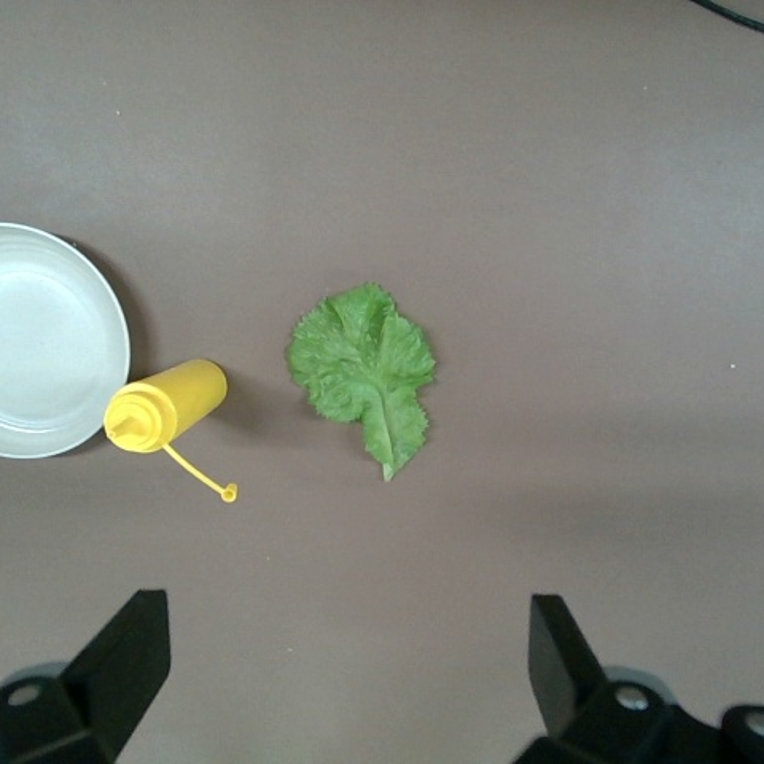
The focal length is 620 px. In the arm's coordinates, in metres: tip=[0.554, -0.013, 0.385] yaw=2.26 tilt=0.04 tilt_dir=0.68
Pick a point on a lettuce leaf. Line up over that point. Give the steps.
Lettuce leaf: pixel (362, 358)
Where the gripper would land: (378, 388)
Offset right in the image ~ -0.014 m
Offset up in the image ~ 0.026 m
Image right, in the arm's axes = (cos(yaw), sin(yaw)) = (cos(2.26), sin(2.26)) = (-0.636, 0.772)
Image up, in the arm's axes = (-sin(yaw), cos(yaw)) = (-0.772, -0.636)
Move = offset right * image right + offset up * image up = -0.014 * (-0.636, 0.772) + 0.026 * (-0.772, -0.636) = (-0.011, -0.027) m
New position = tip + move = (0.554, -0.013) + (-0.011, -0.027) = (0.543, -0.040) m
Length of the move = sqrt((-0.011)**2 + (-0.027)**2) = 0.029 m
Lined up to begin with (within 0.02 m)? 0.029 >= 0.02, so no
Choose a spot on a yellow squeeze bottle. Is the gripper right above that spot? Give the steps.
Yellow squeeze bottle: pixel (159, 406)
Where the gripper would land: (378, 388)
Offset right in the image ~ -0.141 m
Offset up in the image ~ 0.010 m, after correcting for the viewing angle (in raw pixels, the point is below the landing spot)
Image right, in the arm's axes = (cos(yaw), sin(yaw)) = (cos(2.26), sin(2.26)) = (-0.636, 0.772)
Image up, in the arm's axes = (-sin(yaw), cos(yaw)) = (-0.772, -0.636)
Move = offset right * image right + offset up * image up = -0.141 * (-0.636, 0.772) + 0.010 * (-0.772, -0.636) = (0.082, -0.115) m
New position = tip + move = (0.554, -0.013) + (0.082, -0.115) = (0.636, -0.128) m
Length of the move = sqrt(0.082**2 + (-0.115)**2) = 0.141 m
Lined up (within 0.02 m)? 0.141 >= 0.02, so no
